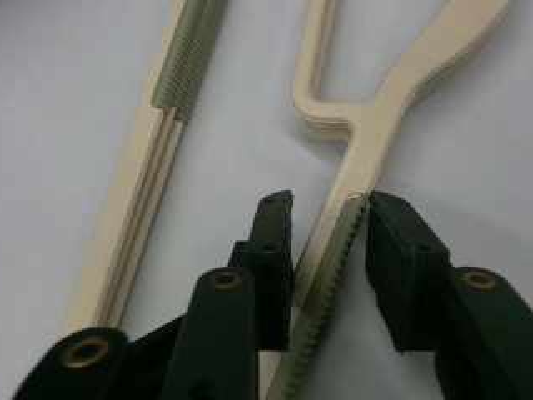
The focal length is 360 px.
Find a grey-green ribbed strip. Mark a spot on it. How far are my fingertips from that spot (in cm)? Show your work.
Where the fingertips would meet: at (329, 220), depth ≈ 11.2 cm
Grey-green ribbed strip: at (182, 72), depth ≈ 14.2 cm
Ahead = object depth - fingertip depth = 14.2 - 11.2 = 3.0 cm
Right of the fingertips ≈ -5.5 cm
Down from the fingertips ≈ -5.6 cm
Distance = √(ahead² + right² + down²) = √(3.0² + (-5.5)² + (-5.6)²) = 8.4 cm
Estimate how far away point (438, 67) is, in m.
0.119
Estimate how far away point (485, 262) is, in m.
0.103
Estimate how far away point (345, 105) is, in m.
0.120
